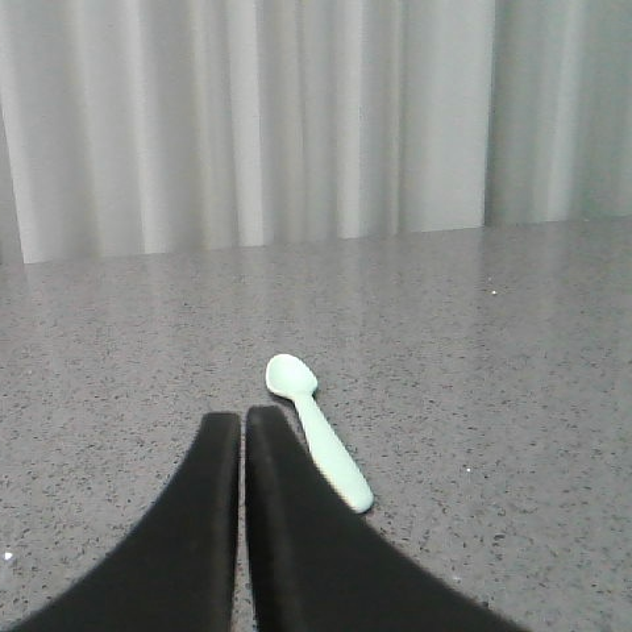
Ignoring left-right and up-down, how far ahead of the fingers along the approach axis is the spoon? Answer in a sentence.
=> The forward distance from the fingertips along the approach axis to the spoon is 26.3 cm.
Is the spoon leftwards compared to the claw? Reply YES or NO.
=> NO.
